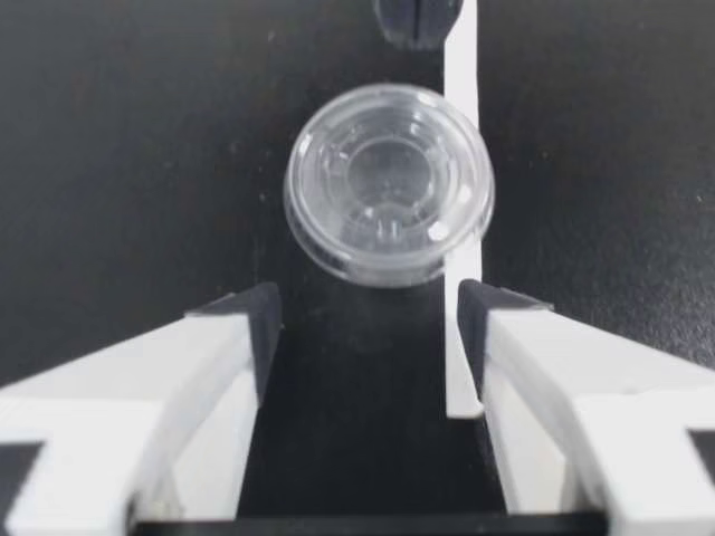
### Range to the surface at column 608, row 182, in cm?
The surface at column 608, row 182 sits 17.4 cm from the camera.

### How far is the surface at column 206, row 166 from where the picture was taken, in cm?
The camera is separated from the surface at column 206, row 166 by 17.7 cm.

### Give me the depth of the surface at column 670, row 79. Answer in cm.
The surface at column 670, row 79 has a depth from the camera of 18.3 cm.

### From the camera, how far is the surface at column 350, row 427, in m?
The surface at column 350, row 427 is at a depth of 0.152 m.

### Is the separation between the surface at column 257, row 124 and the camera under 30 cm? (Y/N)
Y.

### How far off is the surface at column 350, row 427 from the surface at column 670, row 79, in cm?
From the surface at column 670, row 79 to the surface at column 350, row 427 it is 11.9 cm.

